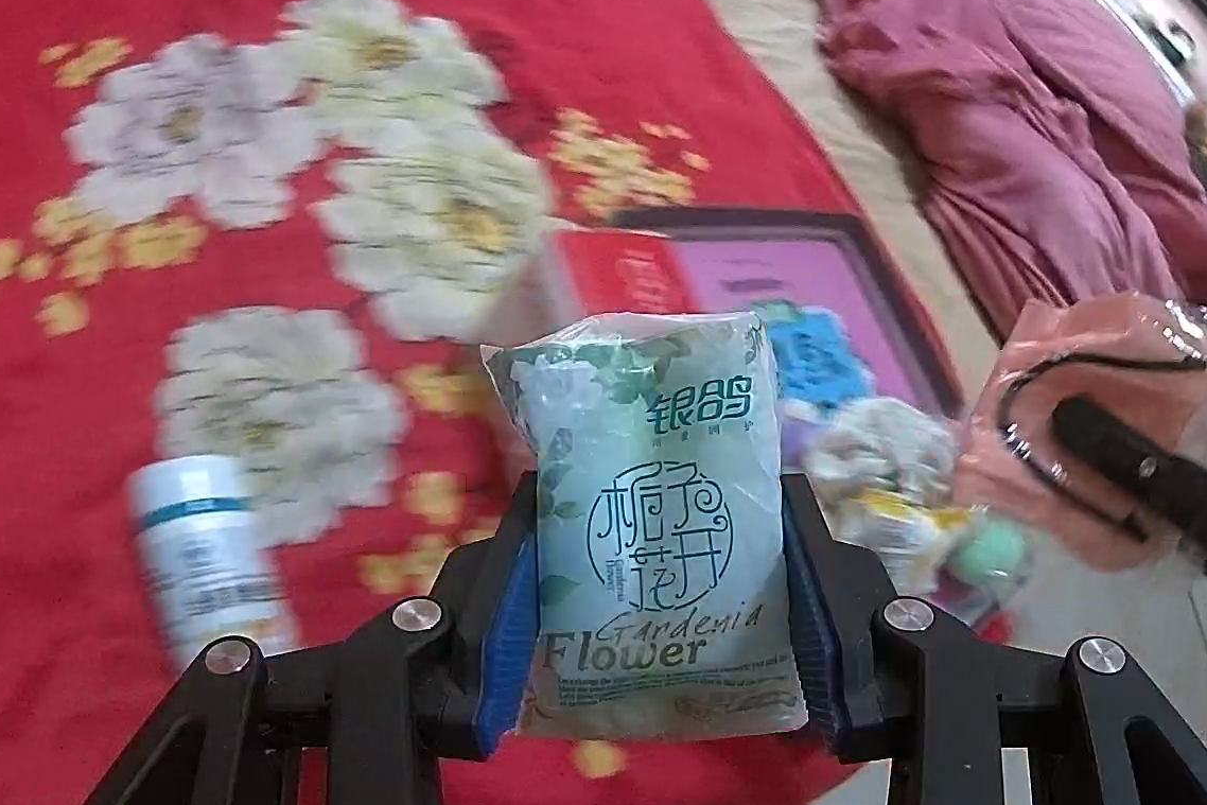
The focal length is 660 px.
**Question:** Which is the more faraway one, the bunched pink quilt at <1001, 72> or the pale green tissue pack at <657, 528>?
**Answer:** The bunched pink quilt is more distant.

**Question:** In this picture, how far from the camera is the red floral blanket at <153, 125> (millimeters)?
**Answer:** The depth is 269mm.

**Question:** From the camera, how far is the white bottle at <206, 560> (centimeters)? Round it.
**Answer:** The white bottle at <206, 560> sits about 17cm away.

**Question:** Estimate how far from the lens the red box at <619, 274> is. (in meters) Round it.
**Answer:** Looks like 0.27m.

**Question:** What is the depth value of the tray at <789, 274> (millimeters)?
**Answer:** Looks like 451mm.

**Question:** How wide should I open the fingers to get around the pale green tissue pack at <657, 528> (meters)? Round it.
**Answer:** Somewhere near 0.04m.

